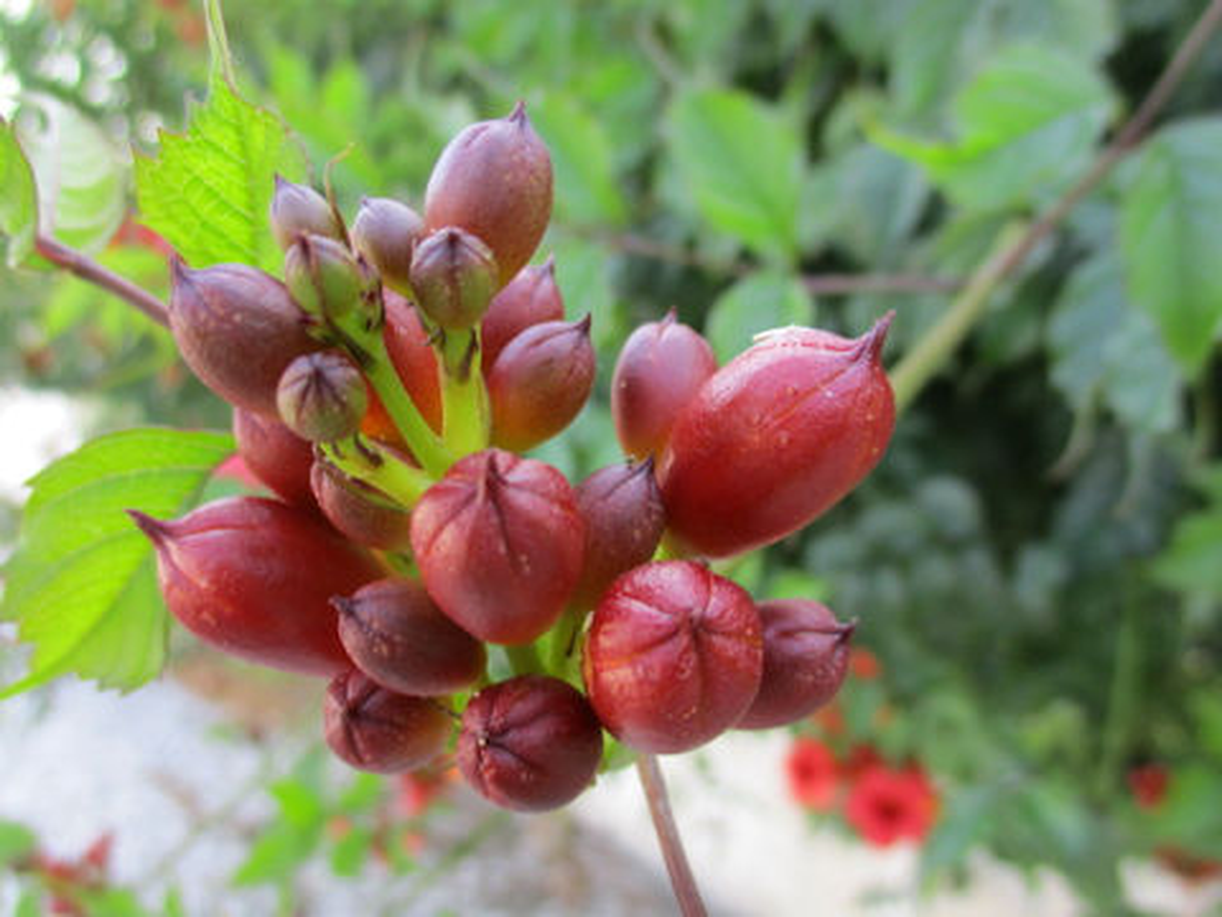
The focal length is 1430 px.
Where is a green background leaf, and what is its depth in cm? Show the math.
Location: (217, 182)
Edges: (192, 266), (243, 100)
Span in the image = √((243 - 192)² + (266 - 100)²) = 174 px
True span ≈ 1.6 cm
Distance = focal length × true span / span in the image = 1430 × 1.6 / 174 = 13.1 cm
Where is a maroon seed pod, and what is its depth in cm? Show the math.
Location: (260, 582)
Edges: (131, 515), (337, 617)
Span in the image = √((337 - 131)² + (617 - 515)²) = 230 px
True span ≈ 2.1 cm
Distance = focal length × true span / span in the image = 1430 × 2.1 / 230 = 13.1 cm
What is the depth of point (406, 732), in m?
0.131
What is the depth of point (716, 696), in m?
0.119
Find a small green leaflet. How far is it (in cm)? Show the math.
Location: (1014, 131)
Edges: (930, 177), (1106, 82)
Span in the image = √((1106 - 930)² + (177 - 82)²) = 200 px
True span ≈ 3.6 cm
Distance = focal length × true span / span in the image = 1430 × 3.6 / 200 = 25.7 cm
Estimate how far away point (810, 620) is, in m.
0.133
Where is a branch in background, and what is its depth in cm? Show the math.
Location: (808, 281)
Edges: (596, 240), (958, 289)
Span in the image = √((958 - 596)² + (289 - 240)²) = 365 px
True span ≈ 7.1 cm
Distance = focal length × true span / span in the image = 1430 × 7.1 / 365 = 27.8 cm
